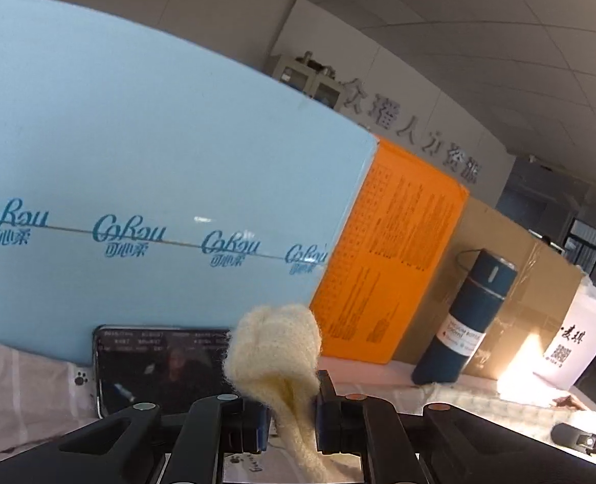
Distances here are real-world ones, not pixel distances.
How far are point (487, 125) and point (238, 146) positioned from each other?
576.1 centimetres

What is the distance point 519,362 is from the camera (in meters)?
0.654

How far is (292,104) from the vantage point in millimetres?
287

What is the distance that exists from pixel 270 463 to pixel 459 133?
558.4cm

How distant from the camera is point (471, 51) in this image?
10.205 feet

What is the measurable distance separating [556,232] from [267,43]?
5212 mm

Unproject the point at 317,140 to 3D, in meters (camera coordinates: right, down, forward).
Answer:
(0.016, -0.086, 0.315)

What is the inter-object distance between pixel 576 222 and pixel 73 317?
6.814 meters

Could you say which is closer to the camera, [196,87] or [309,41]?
[196,87]

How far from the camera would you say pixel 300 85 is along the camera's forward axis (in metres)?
3.544

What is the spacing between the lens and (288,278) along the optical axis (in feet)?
1.184

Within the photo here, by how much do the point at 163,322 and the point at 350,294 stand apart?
0.256 meters

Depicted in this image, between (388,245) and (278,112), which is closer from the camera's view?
(278,112)

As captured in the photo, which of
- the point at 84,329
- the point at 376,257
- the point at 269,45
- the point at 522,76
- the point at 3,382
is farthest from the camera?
the point at 269,45

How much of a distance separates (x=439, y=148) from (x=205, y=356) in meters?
5.297

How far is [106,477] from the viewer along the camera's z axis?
5.6 centimetres

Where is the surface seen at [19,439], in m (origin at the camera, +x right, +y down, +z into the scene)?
(-0.175, 0.116, 0.166)

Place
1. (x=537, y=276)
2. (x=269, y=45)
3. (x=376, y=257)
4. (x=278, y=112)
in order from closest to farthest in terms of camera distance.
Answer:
(x=278, y=112) → (x=376, y=257) → (x=537, y=276) → (x=269, y=45)

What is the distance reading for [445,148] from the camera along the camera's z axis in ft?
16.506

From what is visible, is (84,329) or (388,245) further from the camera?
(388,245)

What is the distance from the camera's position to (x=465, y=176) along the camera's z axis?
536.9 cm

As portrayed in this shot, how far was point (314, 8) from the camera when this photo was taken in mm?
3601

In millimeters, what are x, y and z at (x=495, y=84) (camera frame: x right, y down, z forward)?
(2126, -1777, 3515)
